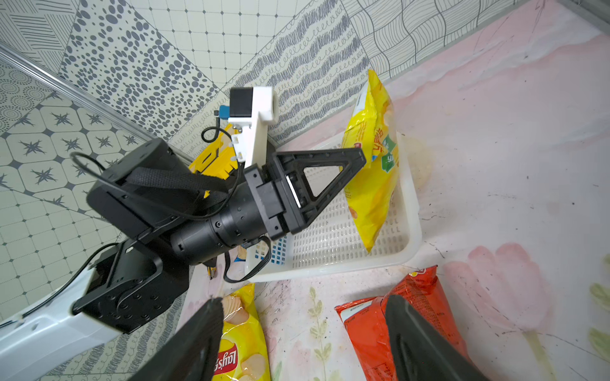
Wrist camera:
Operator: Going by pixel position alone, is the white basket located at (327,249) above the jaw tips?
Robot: yes
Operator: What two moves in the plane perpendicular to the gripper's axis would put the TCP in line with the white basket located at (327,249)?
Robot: 2.1 inches to the right, then 9.4 inches down
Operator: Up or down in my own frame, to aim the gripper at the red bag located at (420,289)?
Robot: down
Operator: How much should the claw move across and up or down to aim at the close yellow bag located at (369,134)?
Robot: 2.7 inches to the right, then 1.3 inches up
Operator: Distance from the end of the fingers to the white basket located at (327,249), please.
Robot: 15.3 inches
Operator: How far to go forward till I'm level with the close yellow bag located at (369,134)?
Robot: 6.5 inches
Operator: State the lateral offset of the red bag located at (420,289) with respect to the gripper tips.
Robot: 6.0 inches to the right
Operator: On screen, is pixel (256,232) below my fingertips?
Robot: no
